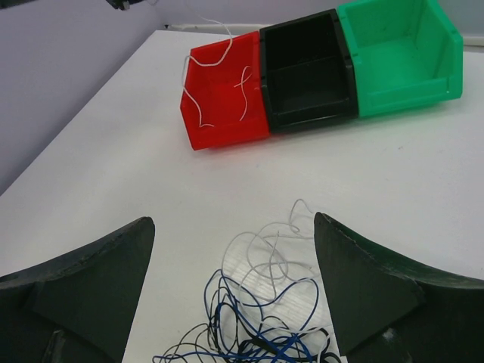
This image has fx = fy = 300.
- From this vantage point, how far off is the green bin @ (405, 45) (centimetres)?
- roughly 46 centimetres
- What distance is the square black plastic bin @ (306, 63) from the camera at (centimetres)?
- roughly 51 centimetres
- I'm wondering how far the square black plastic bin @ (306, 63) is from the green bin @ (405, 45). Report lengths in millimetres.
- roughly 154 millimetres
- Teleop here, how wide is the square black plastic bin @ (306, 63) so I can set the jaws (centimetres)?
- roughly 12 centimetres
